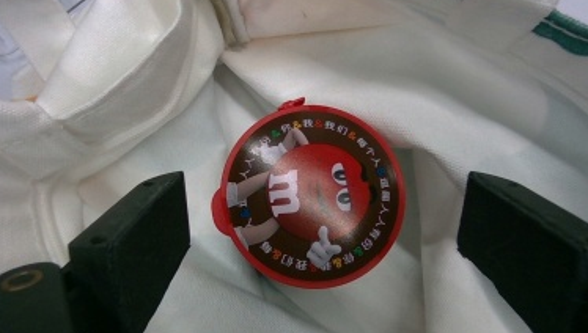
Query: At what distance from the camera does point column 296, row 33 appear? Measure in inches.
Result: Roughly 6.8 in from the viewpoint.
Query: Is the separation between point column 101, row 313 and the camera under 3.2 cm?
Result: no
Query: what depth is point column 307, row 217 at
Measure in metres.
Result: Maybe 0.112 m.
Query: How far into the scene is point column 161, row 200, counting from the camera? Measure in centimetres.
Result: Looks like 8.1 cm.
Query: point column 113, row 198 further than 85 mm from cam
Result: yes
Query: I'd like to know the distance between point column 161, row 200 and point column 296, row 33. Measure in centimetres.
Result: 12.4 cm
